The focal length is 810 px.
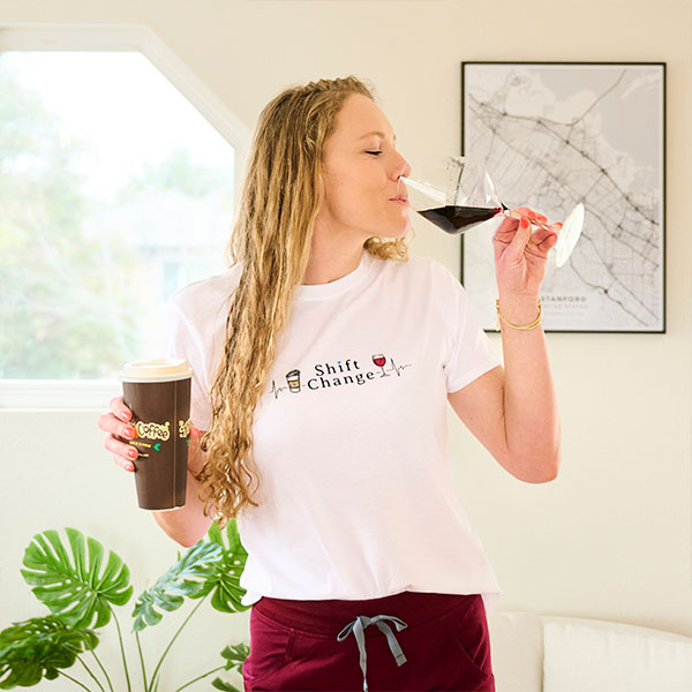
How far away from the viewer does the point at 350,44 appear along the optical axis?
242 cm

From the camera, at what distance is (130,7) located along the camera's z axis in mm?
2414

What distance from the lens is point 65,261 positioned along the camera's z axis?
2.61m

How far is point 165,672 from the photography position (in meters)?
2.51

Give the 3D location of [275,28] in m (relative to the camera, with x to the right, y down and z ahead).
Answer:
(-0.21, -0.95, 2.42)

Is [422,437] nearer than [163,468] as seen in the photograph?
No

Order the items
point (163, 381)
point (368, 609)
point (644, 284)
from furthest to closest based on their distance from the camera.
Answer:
point (644, 284), point (368, 609), point (163, 381)

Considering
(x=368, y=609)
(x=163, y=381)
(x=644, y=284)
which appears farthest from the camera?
(x=644, y=284)

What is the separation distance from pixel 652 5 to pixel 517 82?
18.1 inches

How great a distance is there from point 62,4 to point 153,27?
0.28 meters

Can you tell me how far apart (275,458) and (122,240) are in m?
1.60

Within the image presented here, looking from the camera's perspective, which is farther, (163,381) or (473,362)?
(473,362)

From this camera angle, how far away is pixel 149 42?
8.06 feet

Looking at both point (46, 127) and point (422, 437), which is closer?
point (422, 437)

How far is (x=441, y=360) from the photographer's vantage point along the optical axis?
1.28 metres

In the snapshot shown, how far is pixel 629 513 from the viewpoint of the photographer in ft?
8.10

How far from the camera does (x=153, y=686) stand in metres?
2.53

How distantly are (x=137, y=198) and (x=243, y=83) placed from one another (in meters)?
0.52

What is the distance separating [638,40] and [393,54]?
729 mm

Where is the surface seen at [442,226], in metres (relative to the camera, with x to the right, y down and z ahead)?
(0.16, -0.20, 1.37)

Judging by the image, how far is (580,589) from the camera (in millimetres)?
2480

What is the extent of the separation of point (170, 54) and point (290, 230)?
4.47ft

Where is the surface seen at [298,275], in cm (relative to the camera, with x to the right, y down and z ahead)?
(-8, -12, 133)
